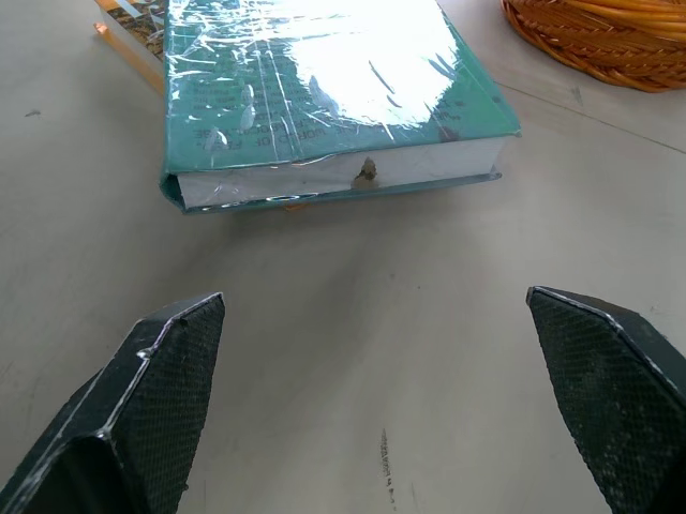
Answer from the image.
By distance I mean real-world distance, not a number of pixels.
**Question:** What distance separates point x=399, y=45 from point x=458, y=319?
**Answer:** Approx. 14.6 cm.

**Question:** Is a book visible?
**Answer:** Yes.

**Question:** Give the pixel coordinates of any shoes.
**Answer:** I can't spot any shoes.

